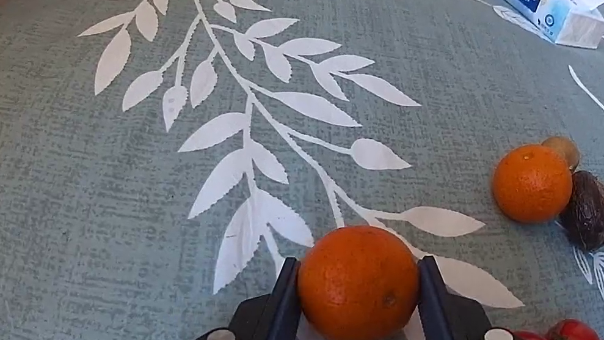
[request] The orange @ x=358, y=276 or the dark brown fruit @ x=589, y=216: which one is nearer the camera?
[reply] The orange.
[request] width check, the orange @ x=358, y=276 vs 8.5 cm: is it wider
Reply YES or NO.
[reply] NO.
